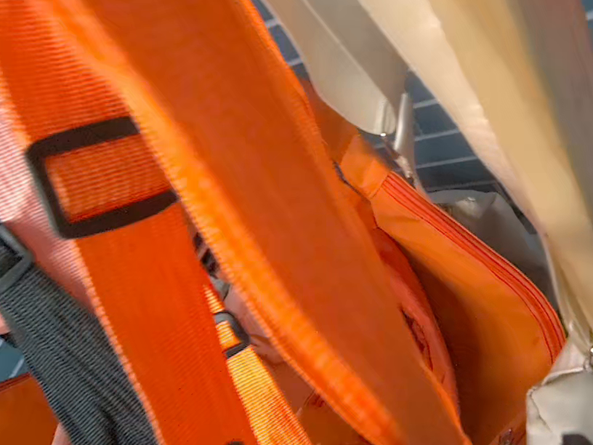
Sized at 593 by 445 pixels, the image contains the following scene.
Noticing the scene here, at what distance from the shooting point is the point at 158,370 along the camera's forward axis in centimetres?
16.8

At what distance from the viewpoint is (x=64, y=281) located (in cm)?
24.3

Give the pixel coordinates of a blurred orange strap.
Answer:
[216,89]

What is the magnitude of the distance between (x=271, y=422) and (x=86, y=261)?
126 millimetres

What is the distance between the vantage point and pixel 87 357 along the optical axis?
24.9 cm

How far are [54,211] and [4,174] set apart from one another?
9.6 centimetres

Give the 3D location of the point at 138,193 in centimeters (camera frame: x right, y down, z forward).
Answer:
(-4.8, -0.9, 16.8)

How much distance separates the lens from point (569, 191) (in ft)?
0.34

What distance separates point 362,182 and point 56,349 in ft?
0.60

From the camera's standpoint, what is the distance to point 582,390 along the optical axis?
0.649ft

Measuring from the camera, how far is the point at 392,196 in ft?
1.06

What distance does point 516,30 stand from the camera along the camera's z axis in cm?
7.4

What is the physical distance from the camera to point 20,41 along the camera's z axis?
158mm

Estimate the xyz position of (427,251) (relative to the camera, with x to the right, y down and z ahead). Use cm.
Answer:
(9.6, 2.0, 34.3)

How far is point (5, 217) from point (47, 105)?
9.6 cm
